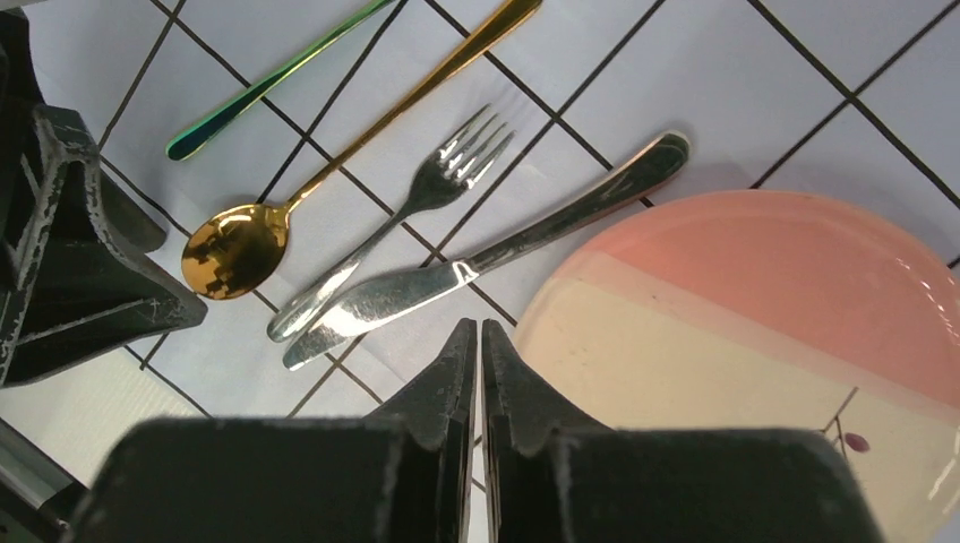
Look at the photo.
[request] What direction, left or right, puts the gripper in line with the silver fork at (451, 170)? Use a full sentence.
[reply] Horizontally, the silver fork at (451, 170) is offset from the gripper to the left.
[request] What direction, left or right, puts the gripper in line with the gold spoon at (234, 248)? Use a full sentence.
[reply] Horizontally, the gold spoon at (234, 248) is offset from the gripper to the left.
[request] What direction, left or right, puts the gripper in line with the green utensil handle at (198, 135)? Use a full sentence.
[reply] Horizontally, the green utensil handle at (198, 135) is offset from the gripper to the left.
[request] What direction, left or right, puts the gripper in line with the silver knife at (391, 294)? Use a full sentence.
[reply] Horizontally, the silver knife at (391, 294) is offset from the gripper to the left.
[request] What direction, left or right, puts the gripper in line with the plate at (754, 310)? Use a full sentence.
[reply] Horizontally, the plate at (754, 310) is offset from the gripper to the right.
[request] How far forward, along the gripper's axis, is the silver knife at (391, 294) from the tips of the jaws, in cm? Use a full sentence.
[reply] Measured along the approach axis, the fingertips are short of the silver knife at (391, 294) by 6.2 cm.
